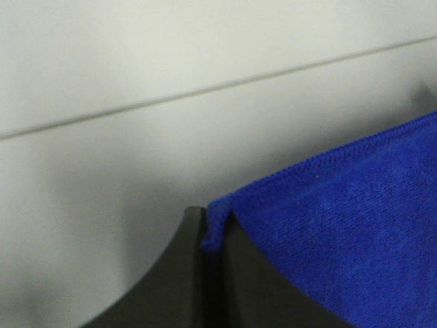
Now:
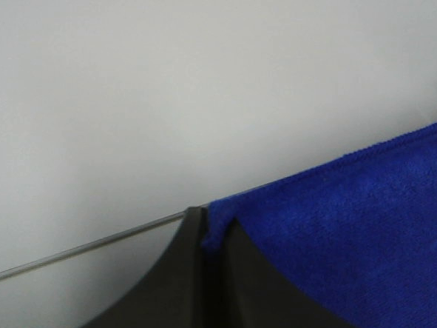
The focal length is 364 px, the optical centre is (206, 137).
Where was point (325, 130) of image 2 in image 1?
[275, 41]
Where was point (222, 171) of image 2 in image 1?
[181, 69]
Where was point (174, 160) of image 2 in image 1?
[137, 53]
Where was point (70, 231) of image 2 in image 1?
[38, 108]
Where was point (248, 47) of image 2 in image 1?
out of view
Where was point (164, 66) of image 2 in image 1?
out of view
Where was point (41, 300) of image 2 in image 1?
[15, 164]
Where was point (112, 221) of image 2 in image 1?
[77, 103]
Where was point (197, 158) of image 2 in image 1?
[158, 54]
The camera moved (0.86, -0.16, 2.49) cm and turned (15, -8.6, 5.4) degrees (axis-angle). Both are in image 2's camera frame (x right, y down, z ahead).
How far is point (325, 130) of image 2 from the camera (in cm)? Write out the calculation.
Same point in image 1: (275, 41)
Lens distortion: small
Corrected for the turn = (275, 41) rotated by (-15, 8.6, -5.4) degrees = (325, 128)
Shift in y = 128 − 130 = -2 px, too small to triangulate
Depth by eye ≈ 24.8 cm
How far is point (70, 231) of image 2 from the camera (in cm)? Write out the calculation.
Same point in image 1: (38, 108)
Lens distortion: small
Corrected for the turn = (38, 108) rotated by (-15, 8.6, -5.4) degrees = (101, 216)
Shift in x = 101 − 70 = 31 px
Pixels from centre = 101 − 206 = -105 px
Depth = (focal length × move right − pixels from centre × move ahead) / shift = (364 × 0.86 − (-105) × 2.49) / 31 = (313.04 − (-261.45)) / 31 = 574.49 / 31 = 18.5 cm
